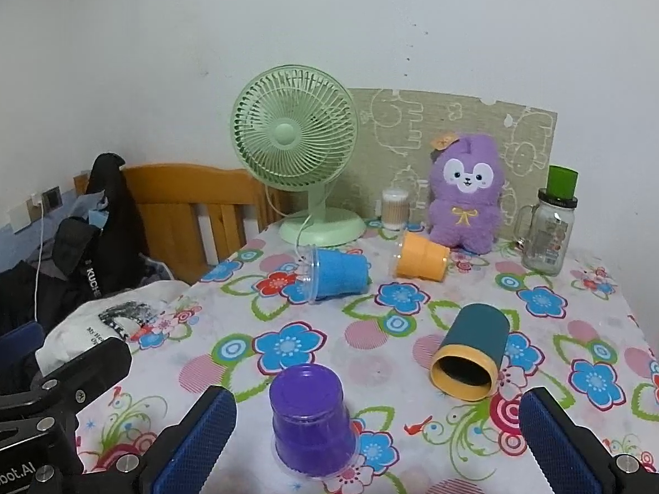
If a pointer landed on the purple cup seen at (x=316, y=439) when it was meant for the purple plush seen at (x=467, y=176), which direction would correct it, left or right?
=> right
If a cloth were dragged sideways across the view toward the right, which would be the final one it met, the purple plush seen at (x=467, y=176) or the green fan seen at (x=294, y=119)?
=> the purple plush
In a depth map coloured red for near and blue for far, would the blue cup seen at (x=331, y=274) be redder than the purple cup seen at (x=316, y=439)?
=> no
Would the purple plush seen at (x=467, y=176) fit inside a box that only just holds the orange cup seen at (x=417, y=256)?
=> no
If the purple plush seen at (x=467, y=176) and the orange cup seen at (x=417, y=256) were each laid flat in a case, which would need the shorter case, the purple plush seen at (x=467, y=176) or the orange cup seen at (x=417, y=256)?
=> the orange cup
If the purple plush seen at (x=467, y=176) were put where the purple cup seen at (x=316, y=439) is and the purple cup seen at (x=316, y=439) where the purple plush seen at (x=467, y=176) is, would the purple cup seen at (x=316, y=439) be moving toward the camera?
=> no
